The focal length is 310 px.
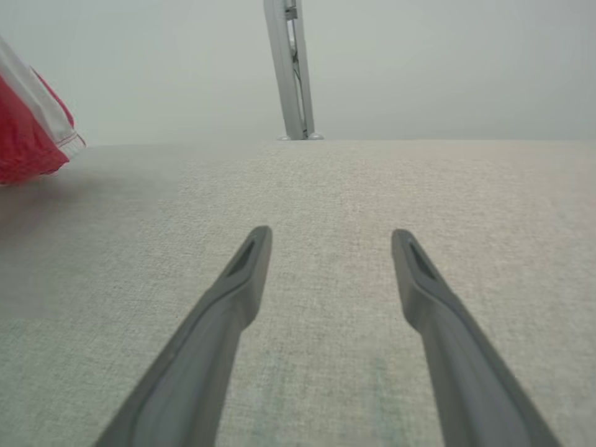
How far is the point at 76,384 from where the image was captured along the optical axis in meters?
0.17

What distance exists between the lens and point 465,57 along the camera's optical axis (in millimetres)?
507

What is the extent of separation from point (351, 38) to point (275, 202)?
1.473 ft

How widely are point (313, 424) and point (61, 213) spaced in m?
0.30

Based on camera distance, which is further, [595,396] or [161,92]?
[161,92]

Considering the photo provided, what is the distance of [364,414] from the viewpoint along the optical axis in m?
0.13

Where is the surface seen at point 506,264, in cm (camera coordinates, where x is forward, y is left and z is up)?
(17.6, -13.1, -2.6)

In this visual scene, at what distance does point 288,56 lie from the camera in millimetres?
599

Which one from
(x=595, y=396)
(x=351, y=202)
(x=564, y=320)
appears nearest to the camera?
(x=595, y=396)

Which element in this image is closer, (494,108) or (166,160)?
(166,160)

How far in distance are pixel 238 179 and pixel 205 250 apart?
10.2cm

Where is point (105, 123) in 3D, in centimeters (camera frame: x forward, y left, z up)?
(80.6, 48.0, 25.0)

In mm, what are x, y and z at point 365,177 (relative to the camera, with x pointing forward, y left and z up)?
(280, -64, 44)

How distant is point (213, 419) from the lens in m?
0.07

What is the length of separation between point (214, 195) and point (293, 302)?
0.491 ft

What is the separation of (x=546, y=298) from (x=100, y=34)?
0.86 meters

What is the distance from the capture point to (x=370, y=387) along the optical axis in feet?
0.45

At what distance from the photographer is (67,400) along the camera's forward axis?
0.16 metres

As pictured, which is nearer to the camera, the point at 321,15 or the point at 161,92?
the point at 321,15

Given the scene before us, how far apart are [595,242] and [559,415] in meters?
0.13

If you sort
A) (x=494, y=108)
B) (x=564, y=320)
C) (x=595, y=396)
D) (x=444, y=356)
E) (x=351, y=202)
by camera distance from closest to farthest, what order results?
(x=444, y=356) < (x=595, y=396) < (x=564, y=320) < (x=351, y=202) < (x=494, y=108)

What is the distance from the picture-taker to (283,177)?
301 mm

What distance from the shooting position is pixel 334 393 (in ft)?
0.46
